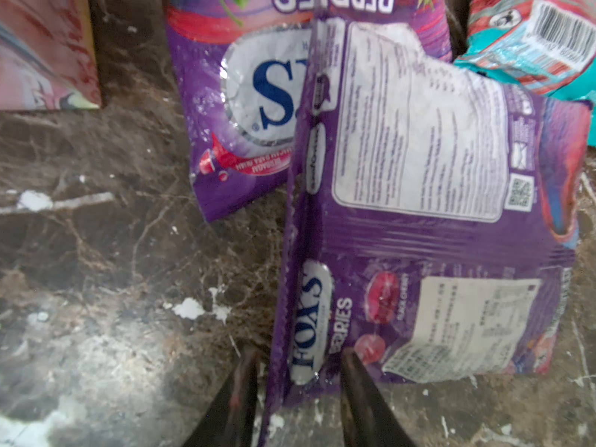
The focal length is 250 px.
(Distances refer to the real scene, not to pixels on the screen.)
1. What's the straight distance from the point at x=67, y=58 over to the point at x=318, y=76? A rough figure will do.
roughly 3 in
2. Between the point at x=399, y=414 and the point at x=153, y=376, which is at greater depth?
the point at x=399, y=414
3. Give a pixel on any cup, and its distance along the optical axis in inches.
not in this picture
4. How far is the barcode near x=568, y=29 from where the picture was taken? A rough figure will do.
roughly 4 in
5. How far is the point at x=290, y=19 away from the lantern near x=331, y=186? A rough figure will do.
can't see any lantern
